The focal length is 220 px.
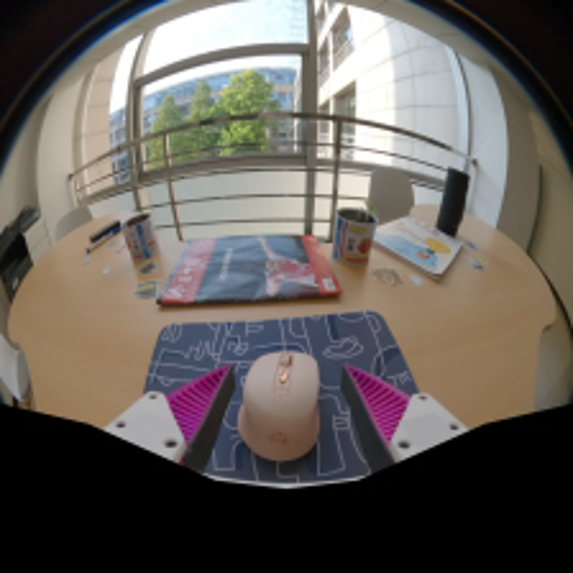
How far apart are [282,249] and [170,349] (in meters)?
0.273

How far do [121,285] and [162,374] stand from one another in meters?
0.245

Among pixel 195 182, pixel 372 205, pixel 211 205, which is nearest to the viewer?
pixel 372 205

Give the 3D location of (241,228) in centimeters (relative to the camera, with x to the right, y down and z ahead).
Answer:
(-38.7, -48.7, 185.4)

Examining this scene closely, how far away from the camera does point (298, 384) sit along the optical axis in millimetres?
169

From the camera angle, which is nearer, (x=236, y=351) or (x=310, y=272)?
(x=236, y=351)

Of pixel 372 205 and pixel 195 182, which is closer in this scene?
pixel 372 205

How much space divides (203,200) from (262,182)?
1.629 feet

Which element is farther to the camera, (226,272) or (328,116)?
(328,116)

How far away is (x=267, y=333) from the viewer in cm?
26.8

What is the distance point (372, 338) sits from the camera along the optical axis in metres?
0.260

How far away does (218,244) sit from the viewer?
444 millimetres

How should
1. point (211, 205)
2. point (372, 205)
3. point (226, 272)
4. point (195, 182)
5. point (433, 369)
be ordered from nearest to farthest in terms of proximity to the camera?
point (433, 369)
point (226, 272)
point (372, 205)
point (195, 182)
point (211, 205)

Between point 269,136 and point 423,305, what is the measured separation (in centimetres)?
163.3

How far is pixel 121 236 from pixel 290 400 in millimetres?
675

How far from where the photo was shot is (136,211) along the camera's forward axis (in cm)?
166.0

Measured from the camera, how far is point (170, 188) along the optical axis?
4.975ft

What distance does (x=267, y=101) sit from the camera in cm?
122.3

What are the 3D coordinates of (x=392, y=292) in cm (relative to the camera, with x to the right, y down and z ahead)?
(17.1, 1.2, 33.4)

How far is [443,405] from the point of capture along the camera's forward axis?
0.178 meters

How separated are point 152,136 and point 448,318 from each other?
6.870 ft

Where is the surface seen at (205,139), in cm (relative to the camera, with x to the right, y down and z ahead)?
(-63.0, -113.9, 138.1)

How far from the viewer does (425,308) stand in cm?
30.5
